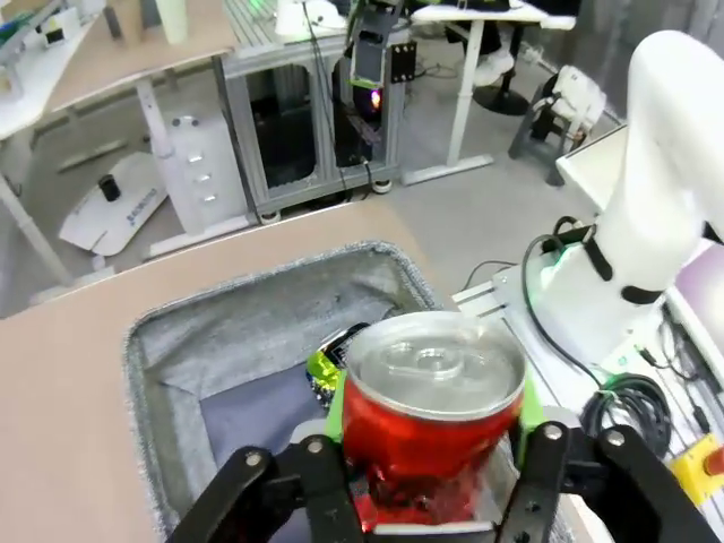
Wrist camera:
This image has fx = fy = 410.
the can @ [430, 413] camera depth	9.0 centimetres
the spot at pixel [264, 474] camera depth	9.1 centimetres
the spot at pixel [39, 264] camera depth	154.5 centimetres
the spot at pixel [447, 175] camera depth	185.1 centimetres
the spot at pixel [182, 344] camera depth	29.8 centimetres
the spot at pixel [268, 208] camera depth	156.0 centimetres
